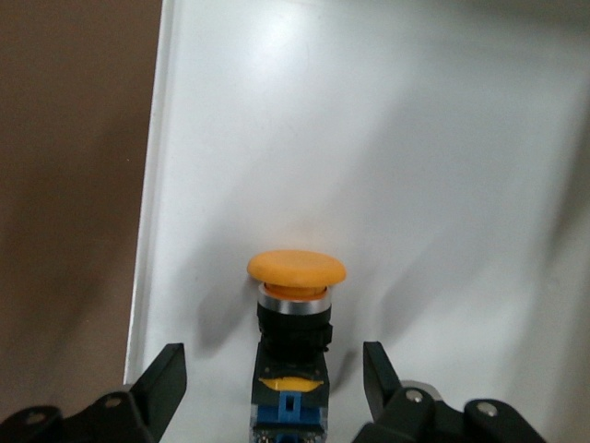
Of the spot at [231, 396] and the spot at [266, 381], which has the smaller depth?
(A) the spot at [231, 396]
(B) the spot at [266, 381]
(B) the spot at [266, 381]
what is distance of the spot at [562, 296] to the camera
(A) 9.2 cm
(B) 19.4 cm
(B) 19.4 cm
Tell me how far into the scene the button located at [295, 318] sits, measured from the camera.
(A) 13.9 cm
(B) 3.8 cm
(C) 7.3 cm
(A) 13.9 cm
